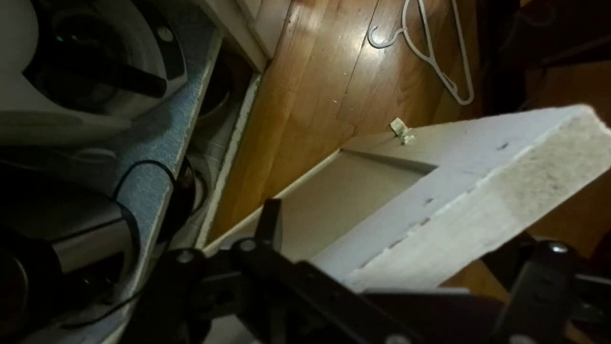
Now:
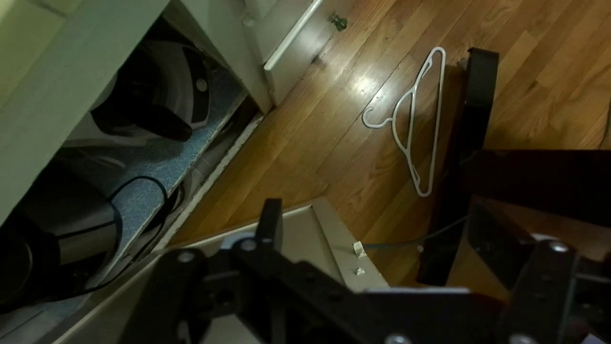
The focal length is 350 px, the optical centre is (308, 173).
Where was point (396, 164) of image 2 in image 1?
[424, 78]
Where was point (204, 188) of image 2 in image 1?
[224, 172]
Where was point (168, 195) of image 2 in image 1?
[174, 175]
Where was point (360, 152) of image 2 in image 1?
[378, 79]
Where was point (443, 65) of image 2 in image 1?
out of view
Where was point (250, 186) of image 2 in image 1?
[271, 155]
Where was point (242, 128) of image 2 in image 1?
[242, 96]
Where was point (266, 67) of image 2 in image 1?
out of view
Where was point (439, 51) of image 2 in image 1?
out of view
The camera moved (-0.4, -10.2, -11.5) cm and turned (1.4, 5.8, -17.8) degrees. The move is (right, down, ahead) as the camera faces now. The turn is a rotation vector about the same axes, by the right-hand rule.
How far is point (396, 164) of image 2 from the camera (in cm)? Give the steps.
In image 1: (424, 78)
Lens distortion: small
Without the rotation = (424, 78) rotated by (-1.4, -5.8, 17.8) degrees = (407, 123)
Shift in y = 123 - 164 = -41 px
Pixels from centre = 123 - 173 = -50 px
Depth = (focal length * move down - pixels from centre * move ahead) / shift = (350 * (-10.2) - (-50) * (-11.5)) / (-41) = (-3570 - 575) / (-41) = -4145 / (-41) = 101.1 cm
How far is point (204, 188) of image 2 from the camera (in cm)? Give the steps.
In image 1: (224, 172)
Lens distortion: small
Without the rotation = (224, 172) rotated by (-1.4, -5.8, 17.8) degrees = (189, 149)
Shift in y = 149 - 188 = -39 px
Pixels from centre = 149 - 173 = -24 px
Depth = (focal length * move down - pixels from centre * move ahead) / shift = (350 * (-10.2) - (-24) * (-11.5)) / (-39) = (-3570 - 276) / (-39) = -3846 / (-39) = 98.6 cm
